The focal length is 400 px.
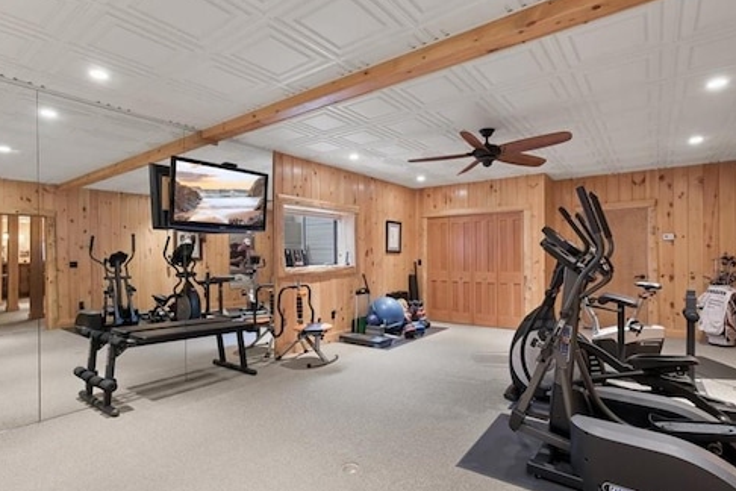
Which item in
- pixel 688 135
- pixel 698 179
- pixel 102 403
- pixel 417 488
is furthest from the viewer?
pixel 698 179

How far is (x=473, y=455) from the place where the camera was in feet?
9.17

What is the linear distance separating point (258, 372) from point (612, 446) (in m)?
3.70

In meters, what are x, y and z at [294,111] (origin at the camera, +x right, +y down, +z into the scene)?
(-0.69, -1.26, 3.77)

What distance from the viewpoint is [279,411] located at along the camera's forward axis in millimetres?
3552

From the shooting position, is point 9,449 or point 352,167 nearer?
point 9,449

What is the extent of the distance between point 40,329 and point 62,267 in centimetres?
63

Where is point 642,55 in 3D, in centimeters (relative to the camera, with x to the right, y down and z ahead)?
(202, -140, 297)

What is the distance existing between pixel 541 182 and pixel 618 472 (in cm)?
572

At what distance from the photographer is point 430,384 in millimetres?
4319

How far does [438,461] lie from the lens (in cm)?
271

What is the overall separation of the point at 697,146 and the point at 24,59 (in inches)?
292

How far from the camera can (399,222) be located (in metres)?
8.19

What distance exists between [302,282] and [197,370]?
5.97ft

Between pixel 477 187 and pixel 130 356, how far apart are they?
630 centimetres

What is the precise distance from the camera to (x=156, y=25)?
2527 mm

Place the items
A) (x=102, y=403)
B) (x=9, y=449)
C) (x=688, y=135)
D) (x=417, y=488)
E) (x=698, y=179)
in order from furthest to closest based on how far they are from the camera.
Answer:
(x=698, y=179)
(x=688, y=135)
(x=102, y=403)
(x=9, y=449)
(x=417, y=488)

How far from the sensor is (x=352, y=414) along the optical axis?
349 cm

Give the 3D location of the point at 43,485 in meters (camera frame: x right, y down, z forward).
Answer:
(-1.93, 1.43, 2.41)

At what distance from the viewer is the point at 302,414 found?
3484 mm

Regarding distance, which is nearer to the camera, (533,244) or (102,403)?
(102,403)

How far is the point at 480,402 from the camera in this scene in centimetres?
380

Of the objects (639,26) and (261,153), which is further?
(261,153)
